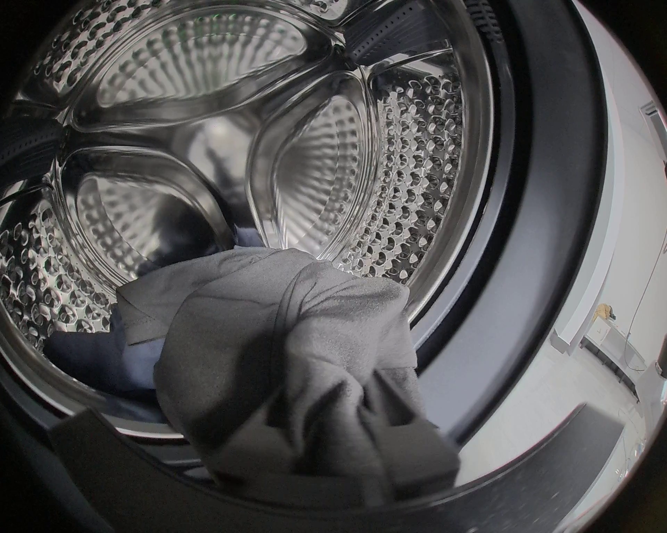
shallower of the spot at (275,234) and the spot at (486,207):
the spot at (486,207)
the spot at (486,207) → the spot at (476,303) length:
64 millimetres
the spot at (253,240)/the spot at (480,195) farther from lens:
the spot at (253,240)
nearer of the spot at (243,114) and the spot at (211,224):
the spot at (243,114)
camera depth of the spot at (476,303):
91 millimetres
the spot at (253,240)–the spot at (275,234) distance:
35 millimetres
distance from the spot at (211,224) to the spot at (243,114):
142 millimetres
